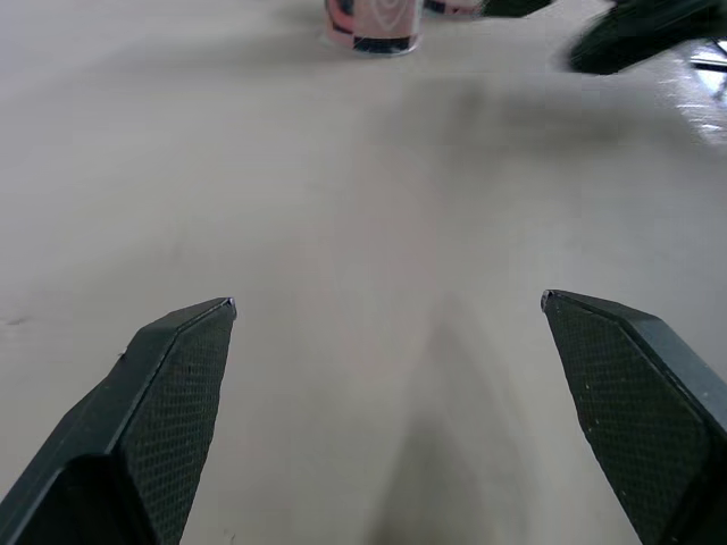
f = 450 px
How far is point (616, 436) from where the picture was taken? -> 0.073 m
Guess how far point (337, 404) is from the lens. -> 0.120 m
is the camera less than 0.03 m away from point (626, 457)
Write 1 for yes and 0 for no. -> 0
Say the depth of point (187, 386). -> 0.075 m
